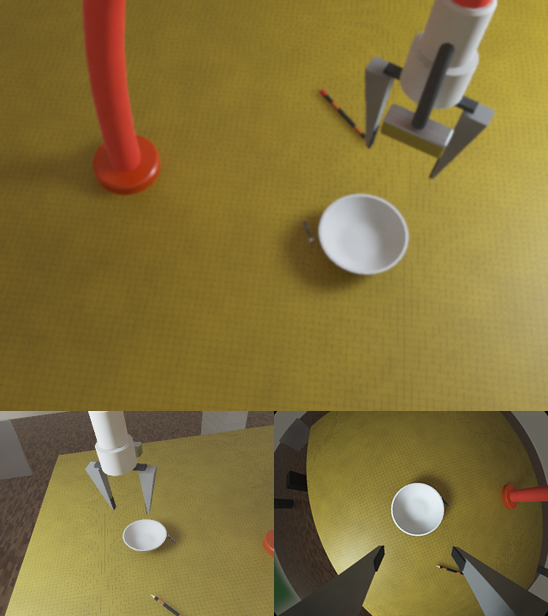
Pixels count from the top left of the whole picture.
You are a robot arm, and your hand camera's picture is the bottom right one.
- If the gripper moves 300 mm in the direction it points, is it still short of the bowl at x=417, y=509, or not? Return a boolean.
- false
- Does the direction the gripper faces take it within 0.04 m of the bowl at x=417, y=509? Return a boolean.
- true
